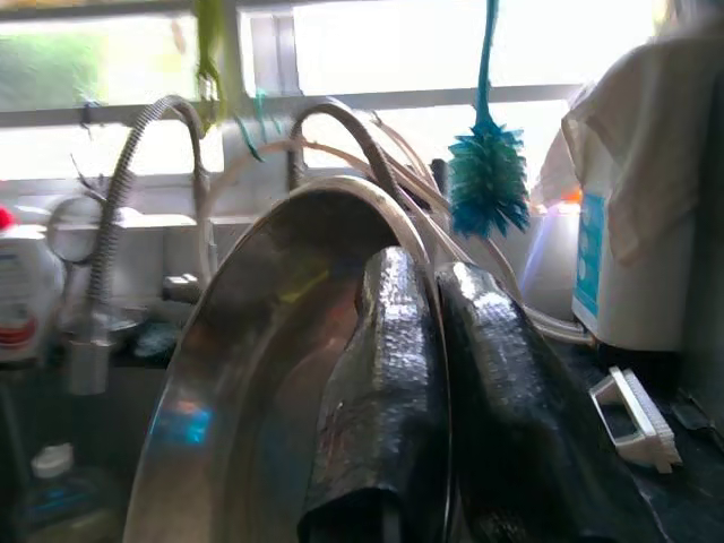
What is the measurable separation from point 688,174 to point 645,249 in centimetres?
5.8

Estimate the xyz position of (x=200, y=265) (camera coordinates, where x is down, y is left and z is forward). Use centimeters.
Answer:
(0.3, 16.2, 44.5)

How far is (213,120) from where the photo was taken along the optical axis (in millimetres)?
453

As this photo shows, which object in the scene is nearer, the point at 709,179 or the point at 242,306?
the point at 242,306

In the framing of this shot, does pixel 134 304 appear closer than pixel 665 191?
No

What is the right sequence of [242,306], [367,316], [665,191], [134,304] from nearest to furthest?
1. [367,316]
2. [242,306]
3. [665,191]
4. [134,304]

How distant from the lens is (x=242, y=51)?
0.469 m

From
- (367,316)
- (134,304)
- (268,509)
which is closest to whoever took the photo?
(367,316)

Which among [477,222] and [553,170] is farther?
[553,170]

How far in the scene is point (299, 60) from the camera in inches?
21.43

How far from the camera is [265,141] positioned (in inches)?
18.10

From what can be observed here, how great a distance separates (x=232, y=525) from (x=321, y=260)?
126mm

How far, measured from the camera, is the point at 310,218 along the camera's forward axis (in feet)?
0.603

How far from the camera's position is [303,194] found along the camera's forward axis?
17.2cm

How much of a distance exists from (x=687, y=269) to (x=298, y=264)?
29.6 centimetres

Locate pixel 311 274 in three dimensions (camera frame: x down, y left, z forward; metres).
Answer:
(0.005, 0.024, 0.205)

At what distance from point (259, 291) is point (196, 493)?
9.9cm

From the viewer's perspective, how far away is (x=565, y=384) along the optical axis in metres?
0.060

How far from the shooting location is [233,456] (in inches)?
8.50

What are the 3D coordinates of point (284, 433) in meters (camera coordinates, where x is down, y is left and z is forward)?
(0.078, 0.037, 0.204)

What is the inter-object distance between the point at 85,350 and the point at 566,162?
1.362ft

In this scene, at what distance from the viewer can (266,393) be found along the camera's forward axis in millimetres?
218

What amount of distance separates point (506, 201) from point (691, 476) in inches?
7.76
